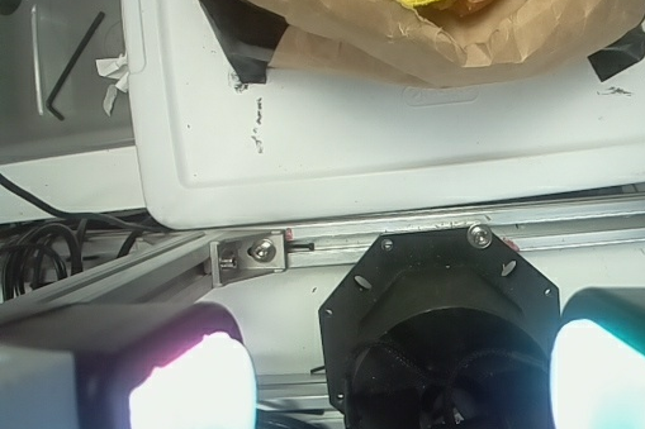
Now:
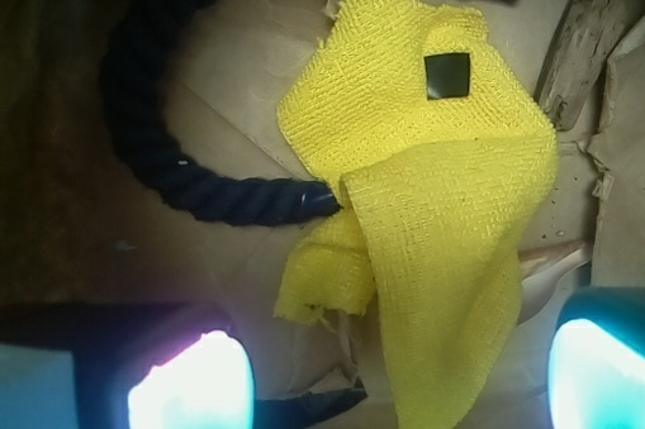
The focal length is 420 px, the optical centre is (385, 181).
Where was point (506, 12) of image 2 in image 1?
out of view
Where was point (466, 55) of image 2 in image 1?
out of view
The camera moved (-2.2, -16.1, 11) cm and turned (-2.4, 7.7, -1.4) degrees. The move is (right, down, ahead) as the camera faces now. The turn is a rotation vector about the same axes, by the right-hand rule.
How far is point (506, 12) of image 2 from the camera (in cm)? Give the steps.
In image 1: out of view, so can't triangulate
Depth ≈ 14.7 cm
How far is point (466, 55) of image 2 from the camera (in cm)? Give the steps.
In image 1: out of view, so can't triangulate
Depth ≈ 13.9 cm
